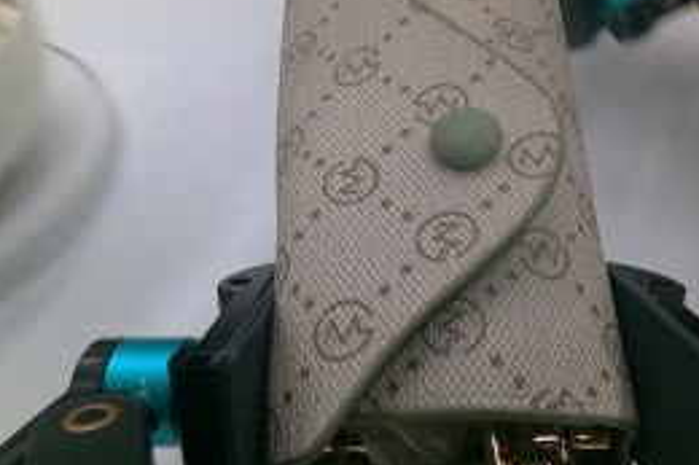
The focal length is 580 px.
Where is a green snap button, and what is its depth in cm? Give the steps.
Location: (466, 138)
Endpoints: (431, 138), (501, 138)
Apparent span = 501 − 431 = 70 px
Physical span ≈ 1.1 cm
Distance = focal length × physical span / apparent span = 580 × 1.1 / 70 = 9.1 cm
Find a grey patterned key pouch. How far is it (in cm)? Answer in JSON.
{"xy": [450, 385], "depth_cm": 8.5}
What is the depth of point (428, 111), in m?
0.099
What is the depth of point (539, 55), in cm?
11.0
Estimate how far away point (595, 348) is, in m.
0.090
